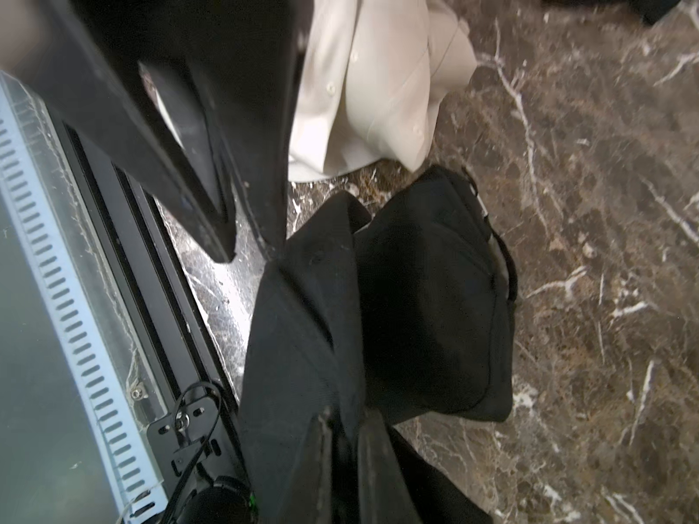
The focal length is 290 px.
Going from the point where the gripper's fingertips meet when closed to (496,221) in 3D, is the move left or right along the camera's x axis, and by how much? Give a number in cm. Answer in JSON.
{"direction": "right", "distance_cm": 15.5}

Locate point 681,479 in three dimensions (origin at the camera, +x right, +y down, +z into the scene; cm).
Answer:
(33.8, 20.6, 30.4)

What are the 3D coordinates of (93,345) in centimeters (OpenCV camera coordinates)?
(-25.1, 7.6, 28.3)

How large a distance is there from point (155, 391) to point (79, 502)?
0.116 meters

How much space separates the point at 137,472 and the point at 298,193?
11.65 inches

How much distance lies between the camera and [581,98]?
1.061 feet

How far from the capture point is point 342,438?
0.267 ft

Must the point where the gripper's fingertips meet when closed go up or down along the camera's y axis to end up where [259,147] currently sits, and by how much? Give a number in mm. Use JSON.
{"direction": "up", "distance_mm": 76}

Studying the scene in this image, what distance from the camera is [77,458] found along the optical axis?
0.276 metres

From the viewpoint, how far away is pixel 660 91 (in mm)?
328

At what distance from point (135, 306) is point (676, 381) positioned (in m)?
0.558

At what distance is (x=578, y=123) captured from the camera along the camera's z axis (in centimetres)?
32.2

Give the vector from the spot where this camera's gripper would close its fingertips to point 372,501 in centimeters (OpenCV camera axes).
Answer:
(0.6, -0.4, -3.4)

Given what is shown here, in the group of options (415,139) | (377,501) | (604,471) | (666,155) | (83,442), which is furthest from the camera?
(666,155)

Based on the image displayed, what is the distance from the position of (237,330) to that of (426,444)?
21.7 cm

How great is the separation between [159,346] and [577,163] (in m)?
0.472

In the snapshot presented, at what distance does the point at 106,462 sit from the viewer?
0.277m

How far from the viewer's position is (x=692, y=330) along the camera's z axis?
314mm

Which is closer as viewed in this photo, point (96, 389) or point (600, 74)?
point (96, 389)

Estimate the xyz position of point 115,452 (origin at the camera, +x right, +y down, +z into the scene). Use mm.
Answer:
(-224, 170, 278)

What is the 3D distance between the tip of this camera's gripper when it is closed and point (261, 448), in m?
0.034

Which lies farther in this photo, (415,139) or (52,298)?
(52,298)

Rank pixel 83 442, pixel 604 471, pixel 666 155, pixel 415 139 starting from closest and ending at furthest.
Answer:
pixel 415 139 < pixel 83 442 < pixel 604 471 < pixel 666 155

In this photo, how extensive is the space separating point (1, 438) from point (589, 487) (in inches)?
22.65

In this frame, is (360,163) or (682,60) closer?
(360,163)

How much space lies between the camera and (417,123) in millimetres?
218

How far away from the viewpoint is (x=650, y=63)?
0.330 meters
